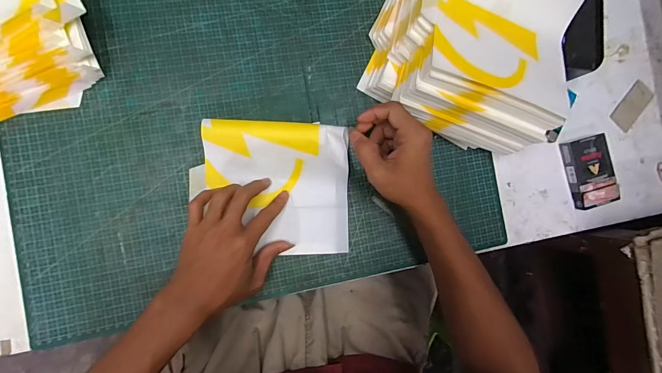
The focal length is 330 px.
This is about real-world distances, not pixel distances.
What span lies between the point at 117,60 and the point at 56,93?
0.07 metres

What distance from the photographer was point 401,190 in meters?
0.35

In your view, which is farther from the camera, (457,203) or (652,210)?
(652,210)

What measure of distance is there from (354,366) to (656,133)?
590 millimetres

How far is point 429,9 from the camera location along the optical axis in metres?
0.36

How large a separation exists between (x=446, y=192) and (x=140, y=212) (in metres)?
0.39

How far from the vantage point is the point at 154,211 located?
38.2cm

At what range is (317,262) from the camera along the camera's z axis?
0.42 m

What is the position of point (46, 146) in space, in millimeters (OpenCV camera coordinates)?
(-322, -45, 362)

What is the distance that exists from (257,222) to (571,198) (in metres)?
0.45

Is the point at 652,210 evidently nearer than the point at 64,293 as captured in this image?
No

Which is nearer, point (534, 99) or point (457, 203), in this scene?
point (534, 99)

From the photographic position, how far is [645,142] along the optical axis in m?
0.52

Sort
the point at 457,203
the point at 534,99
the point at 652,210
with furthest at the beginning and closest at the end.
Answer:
the point at 652,210 → the point at 457,203 → the point at 534,99

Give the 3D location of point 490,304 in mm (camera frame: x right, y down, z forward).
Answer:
(174, 129, 365)

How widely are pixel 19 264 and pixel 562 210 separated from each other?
701mm

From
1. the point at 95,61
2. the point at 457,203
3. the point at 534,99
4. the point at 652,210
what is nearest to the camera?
the point at 95,61

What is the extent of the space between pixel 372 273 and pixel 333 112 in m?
0.21

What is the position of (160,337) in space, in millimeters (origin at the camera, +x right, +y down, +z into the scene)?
(-168, 148, 321)

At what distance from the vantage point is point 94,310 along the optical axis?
1.217ft

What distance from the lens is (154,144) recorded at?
0.38 m

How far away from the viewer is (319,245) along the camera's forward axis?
0.41 meters

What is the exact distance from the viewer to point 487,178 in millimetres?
462
